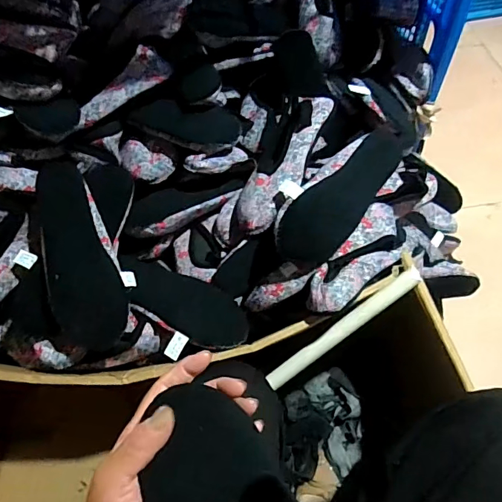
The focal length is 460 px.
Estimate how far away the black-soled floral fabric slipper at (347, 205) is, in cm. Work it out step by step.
Opposite edges: (281, 257), (399, 140)
Actual size across the line of sight ≈ 24.2 cm
Apparent size = √((399 − 281)² + (257 − 140)²) = 166 px
Depth = focal length × actual size / apparent size = 460 × 24.2 / 166 = 67.1 cm
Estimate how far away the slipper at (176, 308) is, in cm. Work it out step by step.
Opposite edges: (119, 261), (248, 333)
Actual size across the line of sight ≈ 25.7 cm
Apparent size = √((248 − 119)² + (333 − 261)²) = 148 px
Depth = focal length × actual size / apparent size = 460 × 25.7 / 148 = 79.9 cm
